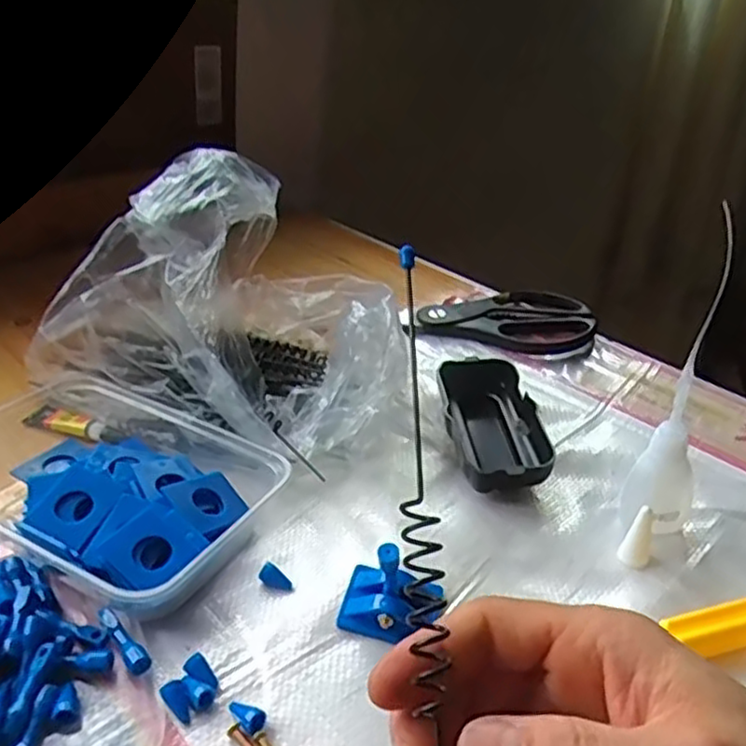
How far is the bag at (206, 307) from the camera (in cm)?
44.3
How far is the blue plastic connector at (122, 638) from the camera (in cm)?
30.9
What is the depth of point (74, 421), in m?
0.428
